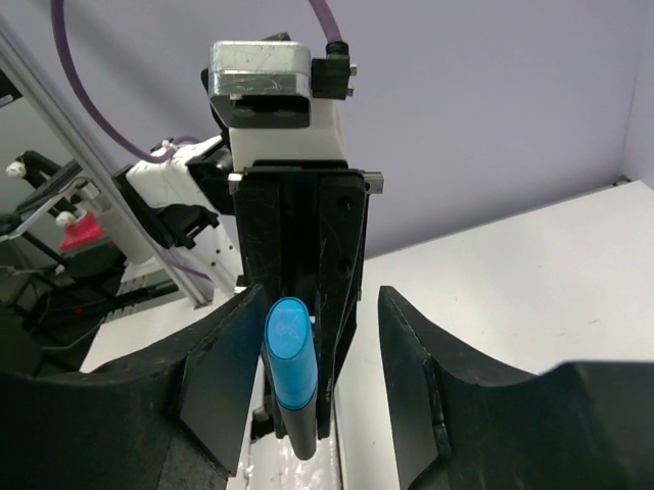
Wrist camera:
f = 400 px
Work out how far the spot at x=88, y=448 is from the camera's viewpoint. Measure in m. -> 0.052 m
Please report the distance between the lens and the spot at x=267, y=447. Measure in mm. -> 645 mm
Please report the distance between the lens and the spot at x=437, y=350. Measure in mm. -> 85 mm
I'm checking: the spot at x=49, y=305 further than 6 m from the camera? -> no
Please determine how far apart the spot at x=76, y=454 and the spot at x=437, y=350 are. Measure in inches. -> 2.5 in
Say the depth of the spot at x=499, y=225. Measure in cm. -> 87.0 cm
